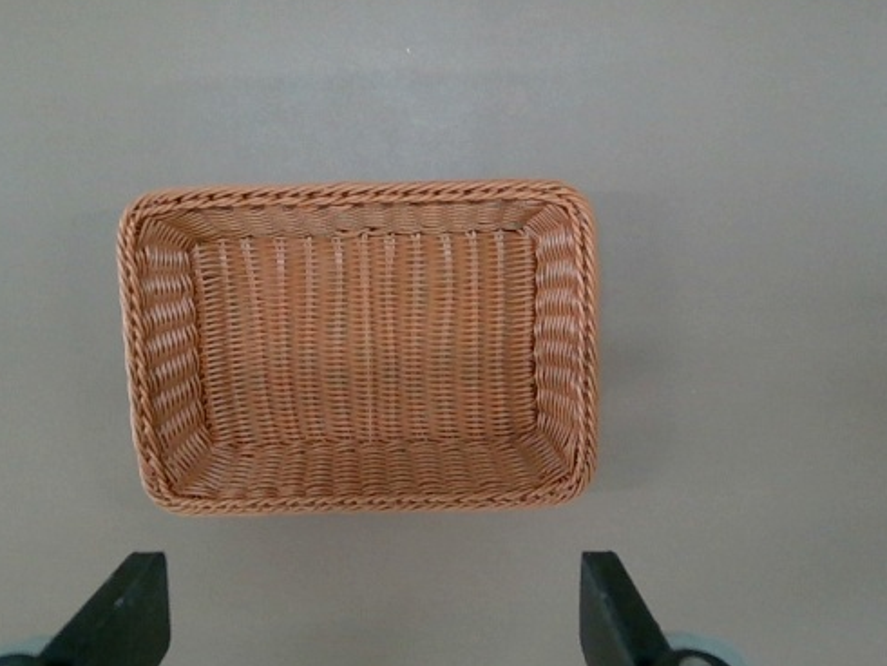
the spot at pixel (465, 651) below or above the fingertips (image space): below
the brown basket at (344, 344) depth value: 22.1 inches
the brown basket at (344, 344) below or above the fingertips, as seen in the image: above
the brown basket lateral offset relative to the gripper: 2.0 inches to the left
